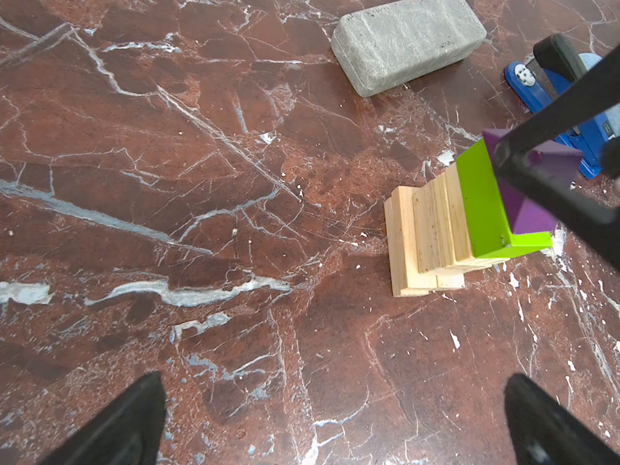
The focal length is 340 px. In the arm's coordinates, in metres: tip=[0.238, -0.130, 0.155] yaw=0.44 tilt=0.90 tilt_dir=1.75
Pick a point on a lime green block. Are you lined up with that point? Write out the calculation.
Lime green block: at (484, 201)
Going straight down, the gripper lands at: (267, 372)
Offset right in the picture ≈ 0.102 m
Offset up in the picture ≈ 0.085 m
Picture right, in the arm's axes = (cos(yaw), sin(yaw)) = (cos(0.44), sin(0.44)) = (0.905, 0.426)
Picture up, in the arm's axes = (-sin(yaw), cos(yaw)) = (-0.426, 0.905)
Move = offset right × picture right + offset up × picture up = 0.102 × (0.905, 0.426) + 0.085 × (-0.426, 0.905) = (0.056, 0.120) m
Target = tip + move = (0.238, -0.130) + (0.056, 0.120) = (0.294, -0.010) m
Length of the move = √(0.056² + 0.120²) = 0.132 m
Lined up (within 0.02 m)? 0.132 ≥ 0.02, so no
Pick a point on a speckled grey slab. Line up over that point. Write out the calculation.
Speckled grey slab: at (408, 40)
Going straight down, the gripper lands at: (267, 372)
Offset right in the picture ≈ 0.108 m
Offset up in the picture ≈ 0.266 m
Picture right, in the arm's axes = (cos(yaw), sin(yaw)) = (cos(0.44), sin(0.44)) = (0.905, 0.426)
Picture up, in the arm's axes = (-sin(yaw), cos(yaw)) = (-0.426, 0.905)
Move = offset right × picture right + offset up × picture up = 0.108 × (0.905, 0.426) + 0.266 × (-0.426, 0.905) = (-0.016, 0.287) m
Target = tip + move = (0.238, -0.130) + (-0.016, 0.287) = (0.222, 0.157) m
Length of the move = √((-0.016)² + 0.287²) = 0.287 m
Lined up before the move (within 0.02 m)? 0.287 ≥ 0.02, so no
